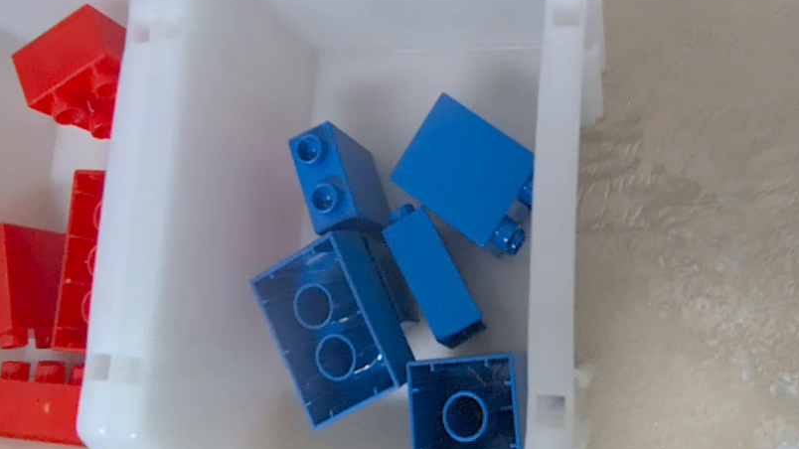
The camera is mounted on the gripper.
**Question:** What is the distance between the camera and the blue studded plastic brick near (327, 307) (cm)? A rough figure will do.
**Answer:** 21

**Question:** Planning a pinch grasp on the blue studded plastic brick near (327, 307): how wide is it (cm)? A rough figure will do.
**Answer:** 4

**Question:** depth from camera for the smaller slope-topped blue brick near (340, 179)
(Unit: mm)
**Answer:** 212

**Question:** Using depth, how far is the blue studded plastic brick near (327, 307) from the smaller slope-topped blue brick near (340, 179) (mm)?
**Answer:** 38

